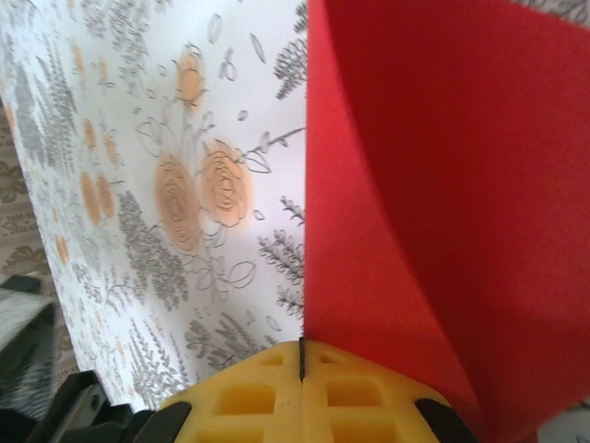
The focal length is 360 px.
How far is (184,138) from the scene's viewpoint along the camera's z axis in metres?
0.135

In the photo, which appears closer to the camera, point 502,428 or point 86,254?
point 502,428

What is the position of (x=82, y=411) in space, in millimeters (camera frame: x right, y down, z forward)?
(-85, 75, 140)

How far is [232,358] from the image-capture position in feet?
0.488

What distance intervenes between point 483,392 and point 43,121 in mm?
393

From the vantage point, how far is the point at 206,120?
121mm

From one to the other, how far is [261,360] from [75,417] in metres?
0.106

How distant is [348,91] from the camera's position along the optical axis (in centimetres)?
6.6

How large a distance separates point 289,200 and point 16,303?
0.076 m

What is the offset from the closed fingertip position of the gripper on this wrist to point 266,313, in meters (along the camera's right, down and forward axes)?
(-0.012, -0.005, 0.028)

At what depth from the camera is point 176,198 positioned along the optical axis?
0.500ft

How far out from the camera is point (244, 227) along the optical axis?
0.391 feet

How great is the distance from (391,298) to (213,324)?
106 millimetres

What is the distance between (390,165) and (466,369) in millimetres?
38

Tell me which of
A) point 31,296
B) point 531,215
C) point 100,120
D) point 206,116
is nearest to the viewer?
point 531,215

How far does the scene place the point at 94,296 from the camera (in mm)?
336

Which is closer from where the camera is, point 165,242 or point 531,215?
point 531,215

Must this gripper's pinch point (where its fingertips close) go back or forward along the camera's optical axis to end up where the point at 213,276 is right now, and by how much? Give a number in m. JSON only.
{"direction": "forward", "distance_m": 0.051}

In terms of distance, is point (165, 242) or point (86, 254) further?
point (86, 254)

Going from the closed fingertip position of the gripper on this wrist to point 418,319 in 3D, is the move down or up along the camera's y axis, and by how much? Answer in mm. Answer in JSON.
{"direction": "up", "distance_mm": 17}

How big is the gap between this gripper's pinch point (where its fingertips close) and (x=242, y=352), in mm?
55

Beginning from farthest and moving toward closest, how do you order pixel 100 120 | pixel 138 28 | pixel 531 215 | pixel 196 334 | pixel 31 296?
pixel 100 120, pixel 196 334, pixel 138 28, pixel 31 296, pixel 531 215

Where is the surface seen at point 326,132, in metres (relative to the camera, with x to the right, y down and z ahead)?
(0.006, -0.018, 0.072)

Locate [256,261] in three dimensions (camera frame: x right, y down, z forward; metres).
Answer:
(-0.013, 0.013, 0.119)

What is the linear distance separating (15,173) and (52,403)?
2.025 ft

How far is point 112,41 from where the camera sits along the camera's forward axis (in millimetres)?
165

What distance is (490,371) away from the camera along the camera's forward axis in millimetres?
60
